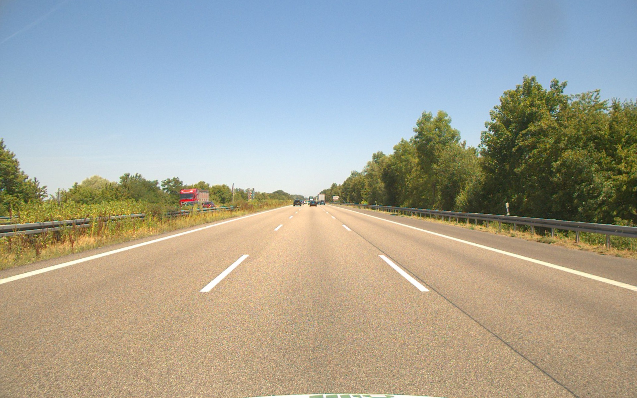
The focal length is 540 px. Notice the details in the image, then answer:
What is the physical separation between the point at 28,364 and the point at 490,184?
124 feet

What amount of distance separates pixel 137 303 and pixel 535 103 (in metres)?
30.8

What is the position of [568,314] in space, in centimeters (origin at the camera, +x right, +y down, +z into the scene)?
(330, 152, 720)

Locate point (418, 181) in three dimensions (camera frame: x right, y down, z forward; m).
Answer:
(11.26, -1.56, 63.46)

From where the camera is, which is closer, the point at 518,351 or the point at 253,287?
the point at 518,351

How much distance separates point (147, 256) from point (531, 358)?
11.4 m

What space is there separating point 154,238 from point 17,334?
14914mm

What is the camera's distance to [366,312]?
7.21m

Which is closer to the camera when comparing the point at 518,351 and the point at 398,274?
the point at 518,351

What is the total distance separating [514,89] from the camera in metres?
36.8

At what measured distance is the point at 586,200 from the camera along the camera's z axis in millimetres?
24239

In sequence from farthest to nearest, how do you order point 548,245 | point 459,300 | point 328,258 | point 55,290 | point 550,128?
point 550,128, point 548,245, point 328,258, point 55,290, point 459,300

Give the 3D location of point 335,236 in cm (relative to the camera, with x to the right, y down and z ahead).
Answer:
(47, 159, 2187)

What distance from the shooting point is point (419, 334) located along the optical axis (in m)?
6.07

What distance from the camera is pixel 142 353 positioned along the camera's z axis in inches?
209

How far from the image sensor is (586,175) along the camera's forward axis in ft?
79.8

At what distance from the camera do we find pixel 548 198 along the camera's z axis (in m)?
27.0

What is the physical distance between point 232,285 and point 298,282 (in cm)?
121

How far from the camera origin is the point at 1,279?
1012cm

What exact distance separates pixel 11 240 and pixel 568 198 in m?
22.8

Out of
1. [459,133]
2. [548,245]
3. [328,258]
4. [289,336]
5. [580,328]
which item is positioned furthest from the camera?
[459,133]

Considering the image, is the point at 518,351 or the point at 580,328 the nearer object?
the point at 518,351

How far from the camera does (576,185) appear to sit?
2487 centimetres
